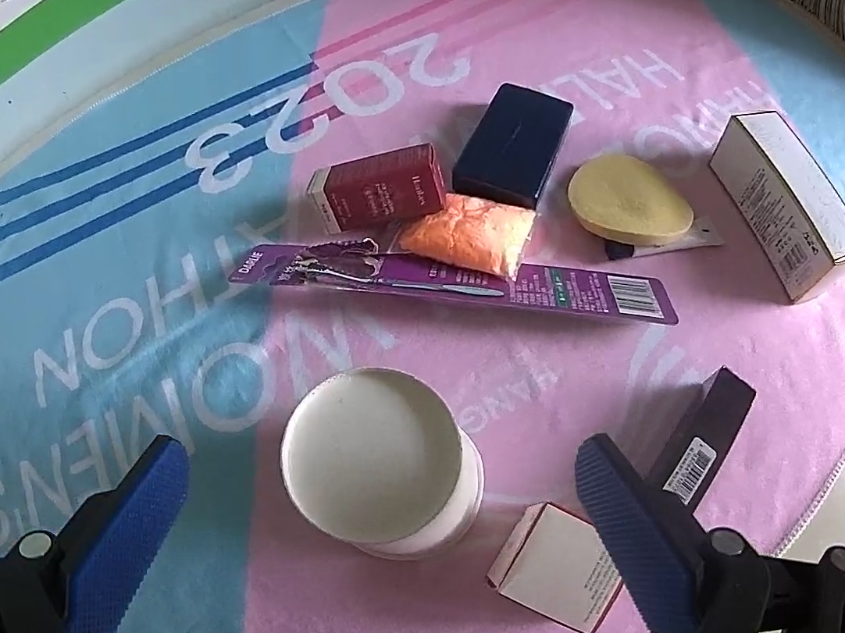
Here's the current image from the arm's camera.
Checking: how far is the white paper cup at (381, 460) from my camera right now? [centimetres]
13.1 centimetres.

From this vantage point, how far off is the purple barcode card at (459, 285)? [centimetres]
22.9 centimetres.

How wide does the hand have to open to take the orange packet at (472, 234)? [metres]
0.055 metres.

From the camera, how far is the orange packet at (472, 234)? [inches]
9.1 inches.

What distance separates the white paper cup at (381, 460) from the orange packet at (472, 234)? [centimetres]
13.5 centimetres.

